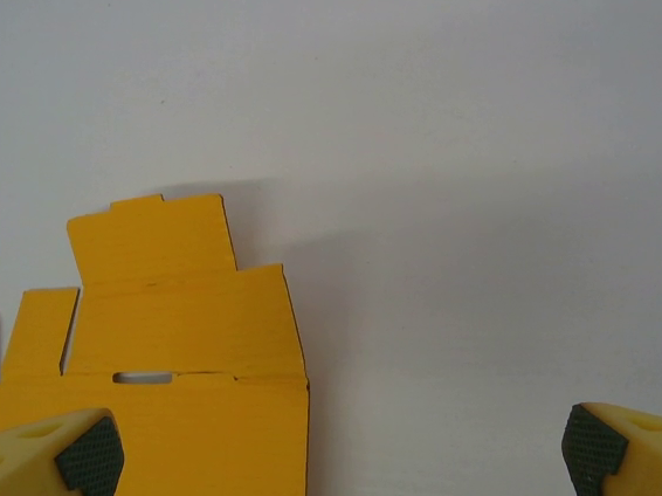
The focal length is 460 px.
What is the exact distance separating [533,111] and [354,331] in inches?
5.36

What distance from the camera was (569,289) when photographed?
187 mm

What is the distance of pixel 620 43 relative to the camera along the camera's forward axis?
0.220 m

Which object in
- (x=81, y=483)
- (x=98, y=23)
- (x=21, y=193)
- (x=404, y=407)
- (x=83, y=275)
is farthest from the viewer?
(x=98, y=23)

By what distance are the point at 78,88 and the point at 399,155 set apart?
224 mm

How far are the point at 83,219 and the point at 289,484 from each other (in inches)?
7.04

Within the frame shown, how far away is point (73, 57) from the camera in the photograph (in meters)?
0.318

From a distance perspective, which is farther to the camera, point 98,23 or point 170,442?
point 98,23

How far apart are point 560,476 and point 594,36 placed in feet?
0.672

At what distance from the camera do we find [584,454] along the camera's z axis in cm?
8.6

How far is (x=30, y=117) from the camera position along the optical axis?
30.8 centimetres

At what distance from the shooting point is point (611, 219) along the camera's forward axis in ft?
0.632

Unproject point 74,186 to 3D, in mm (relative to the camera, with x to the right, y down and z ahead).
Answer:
(-154, -37, 277)

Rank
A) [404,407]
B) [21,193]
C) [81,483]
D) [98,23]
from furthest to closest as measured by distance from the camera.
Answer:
[98,23] > [21,193] > [404,407] > [81,483]

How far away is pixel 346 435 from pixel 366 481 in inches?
0.75

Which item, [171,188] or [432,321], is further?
[171,188]

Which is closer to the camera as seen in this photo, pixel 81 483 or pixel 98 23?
pixel 81 483

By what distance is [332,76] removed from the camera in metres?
0.257

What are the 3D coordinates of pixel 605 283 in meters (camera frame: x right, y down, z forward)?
(0.113, 0.015, 0.184)

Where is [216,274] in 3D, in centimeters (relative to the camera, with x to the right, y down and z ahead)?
(-5.7, 1.3, 23.0)

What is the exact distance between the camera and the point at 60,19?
33.7 centimetres

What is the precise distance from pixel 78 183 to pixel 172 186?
0.216 feet

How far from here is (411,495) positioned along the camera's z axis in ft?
0.576
